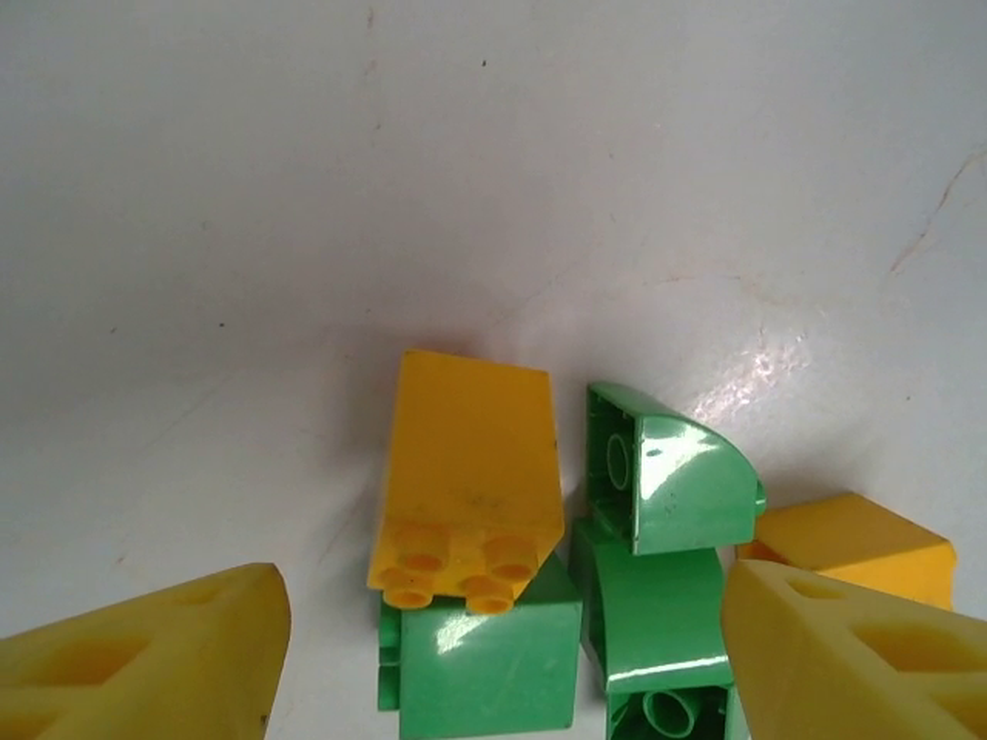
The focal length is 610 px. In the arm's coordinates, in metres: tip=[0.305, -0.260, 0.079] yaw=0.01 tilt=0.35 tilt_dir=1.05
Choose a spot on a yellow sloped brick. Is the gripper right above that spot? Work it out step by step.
Yellow sloped brick: pixel (468, 478)
Going straight down, the gripper lands at: (490, 557)
Gap right in the picture ≈ -0.003 m
Gap up in the picture ≈ 0.013 m
Picture right, in the arm's axes = (cos(yaw), sin(yaw)) = (cos(0.01), sin(0.01)) = (1.000, 0.010)
Picture up, in the arm's axes = (-sin(yaw), cos(yaw)) = (-0.010, 1.000)
Move = gap right · picture right + gap up · picture up = -0.003 · (1.000, 0.010) + 0.013 · (-0.010, 1.000) = (-0.003, 0.013) m
New position = tip + move = (0.305, -0.260) + (-0.003, 0.013) = (0.302, -0.247) m
Distance to move = √((-0.003)² + 0.013²) = 0.013 m
Lined up (within 0.02 m)? 0.013 < 0.02, so yes
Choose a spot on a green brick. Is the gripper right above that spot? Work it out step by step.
Green brick: pixel (486, 671)
Going straight down, the gripper lands at: (490, 557)
Gap right in the picture ≈ 0.002 m
Gap up in the picture ≈ -0.033 m
Picture right, in the arm's axes = (cos(yaw), sin(yaw)) = (cos(0.01), sin(0.01)) = (1.000, 0.010)
Picture up, in the arm's axes = (-sin(yaw), cos(yaw)) = (-0.010, 1.000)
Move = gap right · picture right + gap up · picture up = 0.002 · (1.000, 0.010) + (-0.033) · (-0.010, 1.000) = (0.002, -0.033) m
New position = tip + move = (0.305, -0.260) + (0.002, -0.033) = (0.307, -0.293) m
Distance to move = √(0.002² + (-0.033)²) = 0.033 m
Lined up (within 0.02 m)? 0.033 ≥ 0.02, so no
